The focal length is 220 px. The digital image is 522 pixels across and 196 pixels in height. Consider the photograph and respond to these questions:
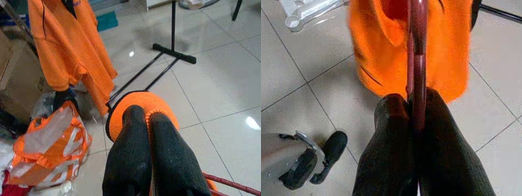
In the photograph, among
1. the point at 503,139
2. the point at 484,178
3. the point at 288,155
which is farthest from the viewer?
the point at 503,139

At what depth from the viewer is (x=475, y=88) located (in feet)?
2.537

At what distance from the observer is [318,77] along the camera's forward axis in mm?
832

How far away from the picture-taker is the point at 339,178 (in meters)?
0.751

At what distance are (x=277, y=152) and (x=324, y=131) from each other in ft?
1.314

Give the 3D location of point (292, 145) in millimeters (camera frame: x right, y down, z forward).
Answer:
(-194, 93, 439)

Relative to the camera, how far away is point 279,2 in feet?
2.966

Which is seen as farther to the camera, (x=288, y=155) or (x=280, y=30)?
(x=280, y=30)

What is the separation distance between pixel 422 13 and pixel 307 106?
32.12 inches

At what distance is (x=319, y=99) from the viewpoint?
814 millimetres

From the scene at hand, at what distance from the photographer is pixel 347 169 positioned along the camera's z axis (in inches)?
30.00

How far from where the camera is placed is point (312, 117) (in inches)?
31.59

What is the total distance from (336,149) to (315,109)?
0.174 metres

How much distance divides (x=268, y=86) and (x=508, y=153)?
2.860 feet

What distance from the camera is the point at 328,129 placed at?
791 millimetres

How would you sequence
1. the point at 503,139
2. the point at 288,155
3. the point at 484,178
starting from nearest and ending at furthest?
the point at 484,178, the point at 288,155, the point at 503,139

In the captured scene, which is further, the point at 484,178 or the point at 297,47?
the point at 297,47

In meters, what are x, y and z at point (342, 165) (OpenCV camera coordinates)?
(-0.165, 0.229, 0.765)

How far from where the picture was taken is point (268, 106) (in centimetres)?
81.0

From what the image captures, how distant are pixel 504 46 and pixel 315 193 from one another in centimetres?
83.1

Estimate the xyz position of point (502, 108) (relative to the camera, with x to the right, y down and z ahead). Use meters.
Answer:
(0.376, 0.036, 0.754)

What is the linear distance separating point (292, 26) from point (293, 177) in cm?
62.8

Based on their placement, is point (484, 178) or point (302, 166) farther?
point (302, 166)
